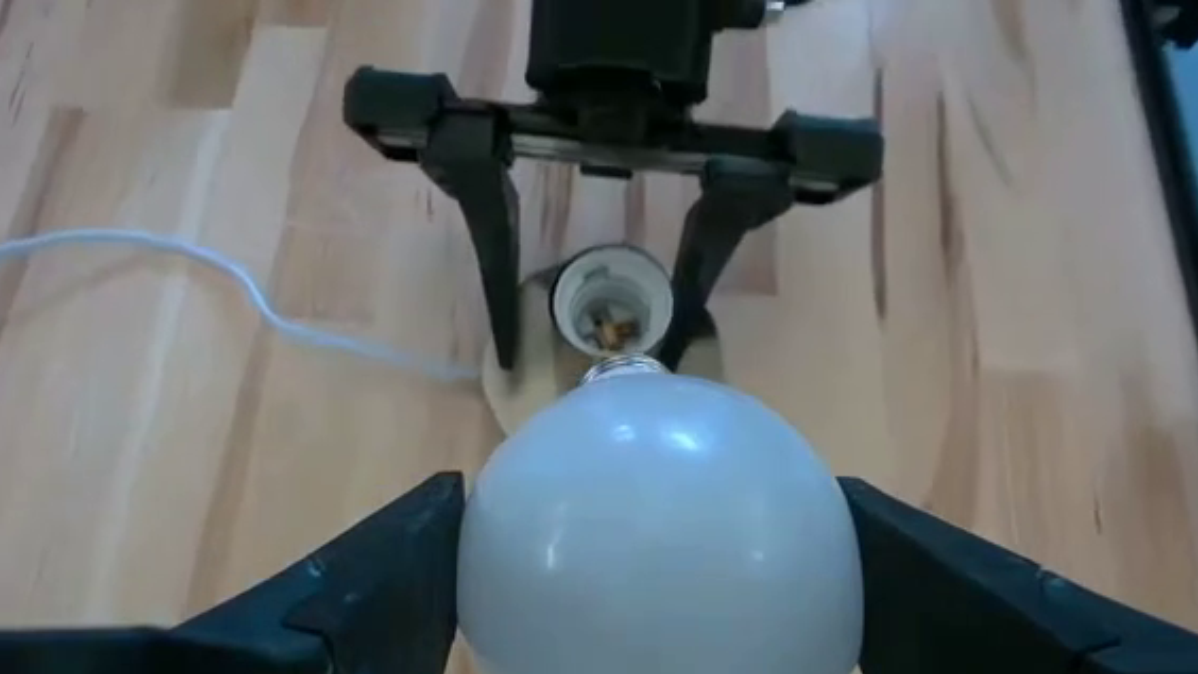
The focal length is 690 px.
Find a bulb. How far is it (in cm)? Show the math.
Position in the image: (659, 562)
Edge pixels: (459, 569), (859, 569)
Size in pixels = 859 - 459 = 400 px
Real size ≈ 5.1 cm
Depth = focal length · real size / size in pixels = 690 · 5.1 / 400 = 8.8 cm
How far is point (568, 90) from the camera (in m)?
0.212
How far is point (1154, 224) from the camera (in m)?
0.304
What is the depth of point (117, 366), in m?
0.278
